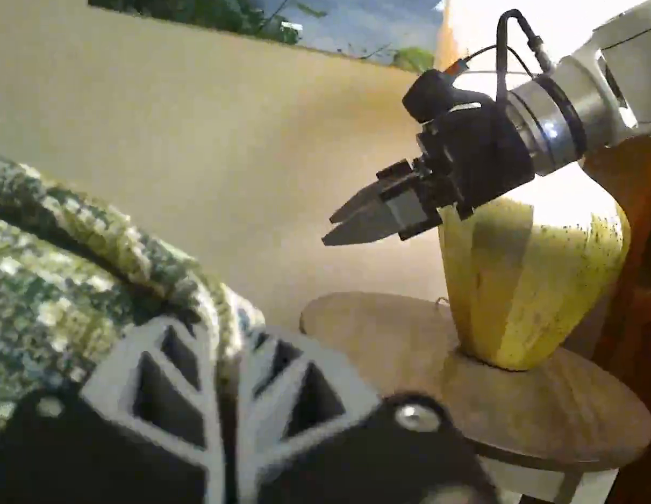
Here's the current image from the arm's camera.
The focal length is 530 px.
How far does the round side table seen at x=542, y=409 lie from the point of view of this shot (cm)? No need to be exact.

82 centimetres

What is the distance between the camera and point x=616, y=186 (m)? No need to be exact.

1.23 metres

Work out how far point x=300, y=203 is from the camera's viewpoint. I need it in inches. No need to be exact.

56 inches

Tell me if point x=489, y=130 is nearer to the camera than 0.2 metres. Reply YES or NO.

NO

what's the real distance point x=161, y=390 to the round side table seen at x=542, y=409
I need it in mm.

833 millimetres

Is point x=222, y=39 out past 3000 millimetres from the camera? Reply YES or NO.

NO

